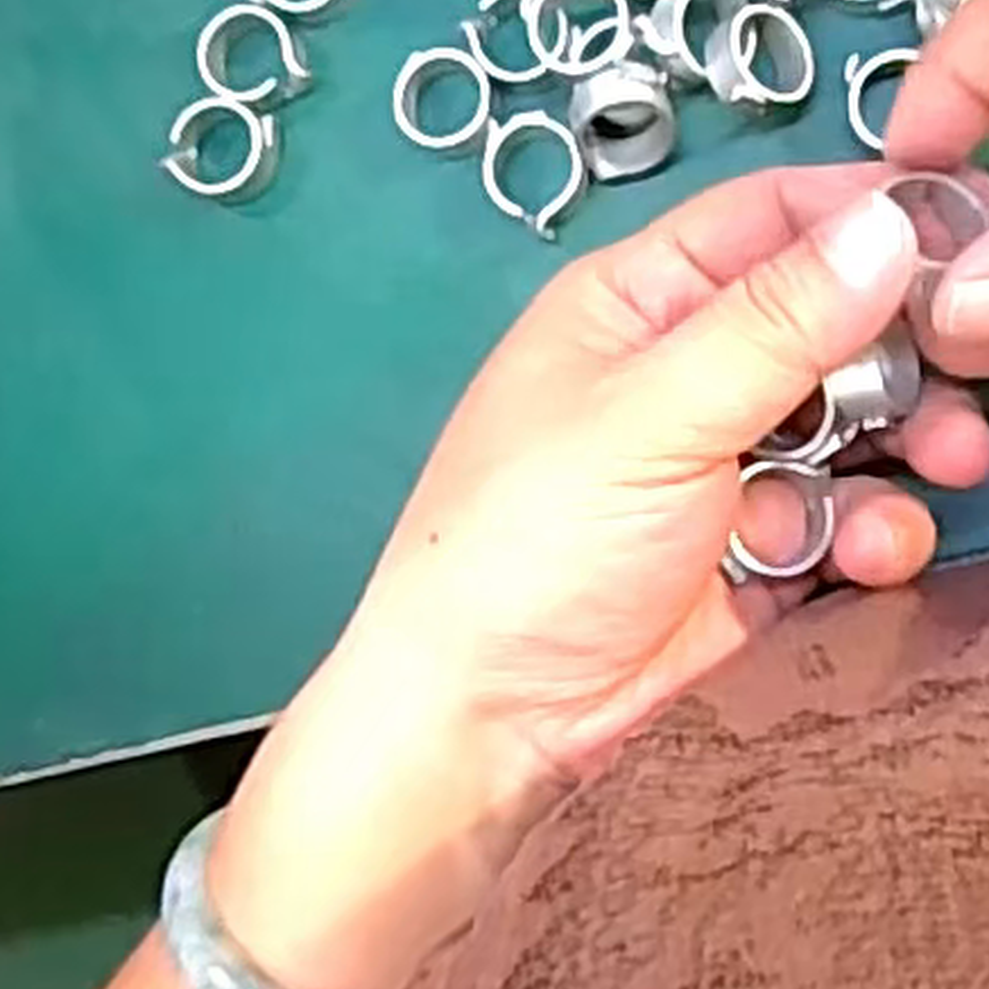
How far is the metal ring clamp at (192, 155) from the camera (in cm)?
30.8
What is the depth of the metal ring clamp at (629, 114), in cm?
29.2
